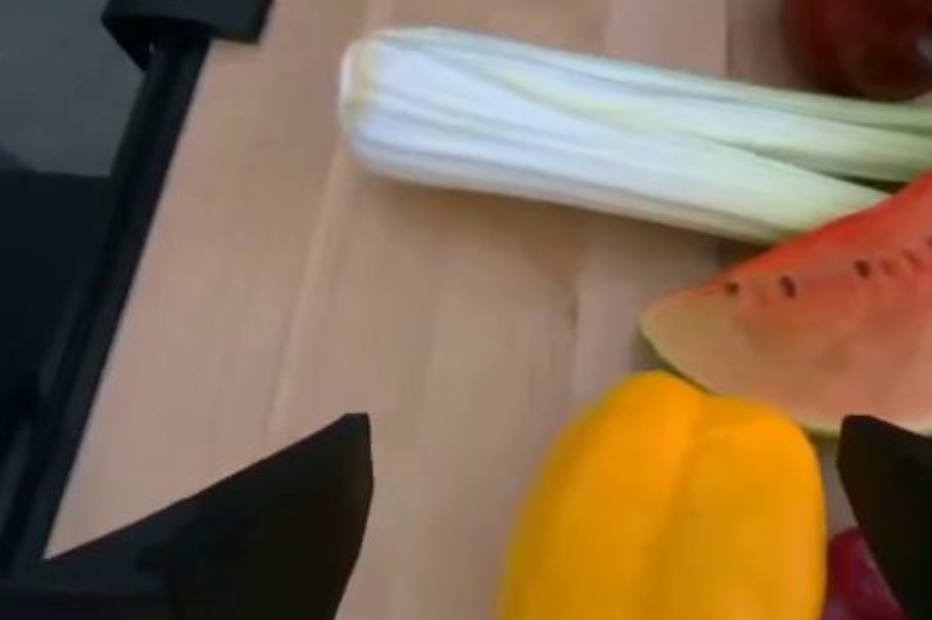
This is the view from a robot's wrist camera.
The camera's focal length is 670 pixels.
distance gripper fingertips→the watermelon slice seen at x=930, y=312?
About 110 mm.
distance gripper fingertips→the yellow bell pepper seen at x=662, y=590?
About 37 mm.
